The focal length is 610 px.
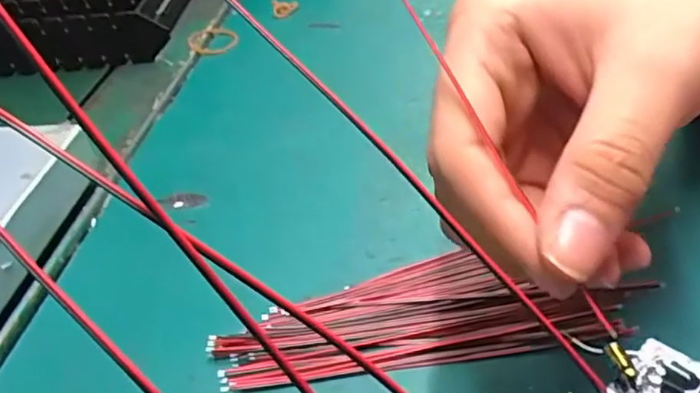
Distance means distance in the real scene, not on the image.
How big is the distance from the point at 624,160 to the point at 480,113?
0.034 meters

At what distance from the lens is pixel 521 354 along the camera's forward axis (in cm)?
20.1

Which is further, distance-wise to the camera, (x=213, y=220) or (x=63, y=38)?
(x=63, y=38)

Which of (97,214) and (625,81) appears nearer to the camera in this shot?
(625,81)

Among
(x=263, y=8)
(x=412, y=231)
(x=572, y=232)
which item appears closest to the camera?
(x=572, y=232)

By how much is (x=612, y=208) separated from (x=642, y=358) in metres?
0.033

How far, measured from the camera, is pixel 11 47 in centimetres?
37.9

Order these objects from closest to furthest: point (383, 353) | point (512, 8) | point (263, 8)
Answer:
1. point (512, 8)
2. point (383, 353)
3. point (263, 8)

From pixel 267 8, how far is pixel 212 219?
0.203m

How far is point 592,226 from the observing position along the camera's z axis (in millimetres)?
127

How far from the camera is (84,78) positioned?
387 mm

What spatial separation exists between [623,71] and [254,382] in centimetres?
14.4

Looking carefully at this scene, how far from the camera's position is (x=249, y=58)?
38.0 cm

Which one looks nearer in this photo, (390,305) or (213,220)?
(390,305)

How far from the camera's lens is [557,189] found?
0.437 feet

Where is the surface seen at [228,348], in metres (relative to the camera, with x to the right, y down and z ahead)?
(-0.042, 0.052, 0.208)

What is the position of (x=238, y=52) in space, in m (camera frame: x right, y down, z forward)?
(-0.071, -0.091, 0.385)

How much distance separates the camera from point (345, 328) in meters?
0.213

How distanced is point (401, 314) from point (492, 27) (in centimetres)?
10.8

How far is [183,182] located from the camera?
28.4 cm

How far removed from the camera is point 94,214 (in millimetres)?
277

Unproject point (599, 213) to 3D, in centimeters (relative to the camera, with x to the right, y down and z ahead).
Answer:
(5.2, 0.4, 12.8)
